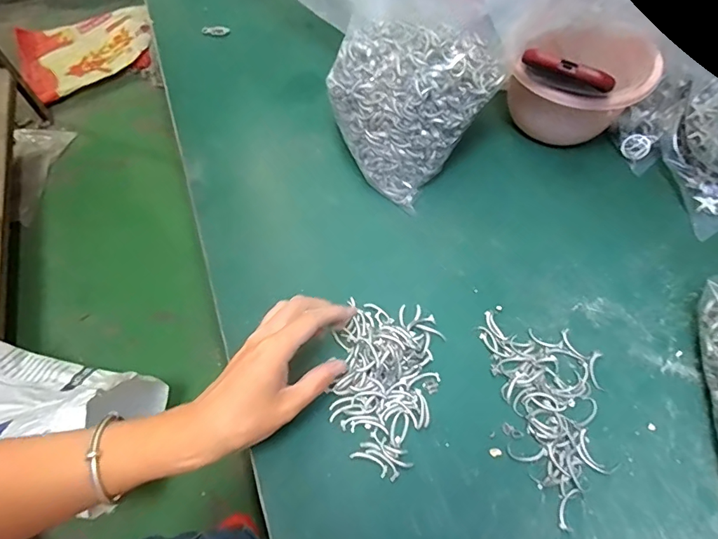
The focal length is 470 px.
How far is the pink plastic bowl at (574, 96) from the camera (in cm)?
48.7
